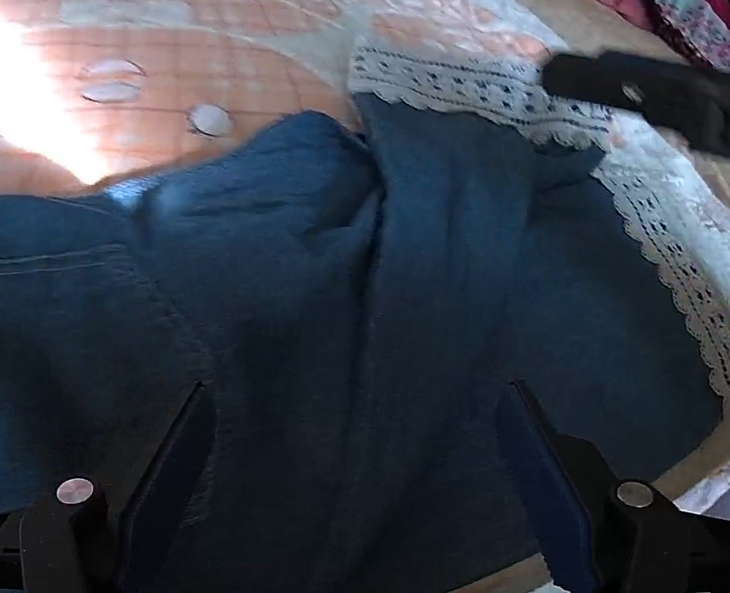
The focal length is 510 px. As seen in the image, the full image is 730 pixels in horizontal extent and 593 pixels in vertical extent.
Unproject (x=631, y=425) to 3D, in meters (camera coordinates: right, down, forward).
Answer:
(0.130, 0.065, 0.222)

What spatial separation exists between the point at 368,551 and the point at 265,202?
0.149 metres

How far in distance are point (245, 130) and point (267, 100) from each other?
3.7 centimetres

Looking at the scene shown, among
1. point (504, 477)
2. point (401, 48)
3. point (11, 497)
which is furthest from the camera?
point (401, 48)

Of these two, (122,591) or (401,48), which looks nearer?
(122,591)

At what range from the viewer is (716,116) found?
0.119m

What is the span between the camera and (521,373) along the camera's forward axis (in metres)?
0.216

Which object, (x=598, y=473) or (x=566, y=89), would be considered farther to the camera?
(x=566, y=89)

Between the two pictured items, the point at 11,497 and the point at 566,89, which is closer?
the point at 11,497

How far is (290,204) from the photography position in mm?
223

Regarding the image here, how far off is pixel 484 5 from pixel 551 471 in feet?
2.043

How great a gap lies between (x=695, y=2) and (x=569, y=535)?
1.232m

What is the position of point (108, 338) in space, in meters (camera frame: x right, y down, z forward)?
(-0.087, 0.016, 0.159)

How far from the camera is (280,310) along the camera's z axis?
184 mm

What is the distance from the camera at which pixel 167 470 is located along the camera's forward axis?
84mm

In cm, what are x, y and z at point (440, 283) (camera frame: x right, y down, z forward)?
(3.4, -0.6, 22.6)

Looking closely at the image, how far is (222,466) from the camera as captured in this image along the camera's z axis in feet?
0.506

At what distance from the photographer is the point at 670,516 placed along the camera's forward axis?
65 mm

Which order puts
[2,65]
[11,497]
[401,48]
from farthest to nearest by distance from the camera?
[401,48]
[2,65]
[11,497]

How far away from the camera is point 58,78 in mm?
254

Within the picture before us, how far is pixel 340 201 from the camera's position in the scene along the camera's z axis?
235 millimetres

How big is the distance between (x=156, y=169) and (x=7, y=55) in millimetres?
166

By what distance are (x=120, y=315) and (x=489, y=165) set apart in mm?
211
